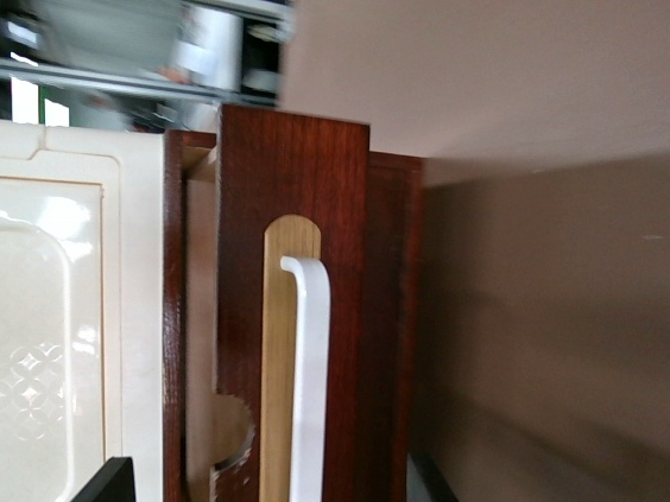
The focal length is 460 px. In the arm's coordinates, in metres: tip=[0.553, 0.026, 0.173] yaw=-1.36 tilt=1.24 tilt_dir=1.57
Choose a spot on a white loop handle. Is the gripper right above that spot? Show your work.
White loop handle: pixel (309, 405)
Where the gripper would land: (617, 399)
Gap right in the picture ≈ -0.037 m
Gap up in the picture ≈ 0.002 m
Picture right, in the arm's axes = (cos(yaw), sin(yaw)) = (cos(-1.36), sin(-1.36)) = (0.209, -0.978)
Picture up, in the arm's axes = (-sin(yaw), cos(yaw)) = (0.978, 0.209)
Move = gap right × picture right + gap up × picture up = -0.037 × (0.209, -0.978) + 0.002 × (0.978, 0.209) = (-0.006, 0.037) m
New position = tip + move = (0.553, 0.026) + (-0.006, 0.037) = (0.547, 0.063) m
Distance to move = √((-0.006)² + 0.037²) = 0.037 m
Lined up (within 0.02 m)? 0.037 ≥ 0.02, so no
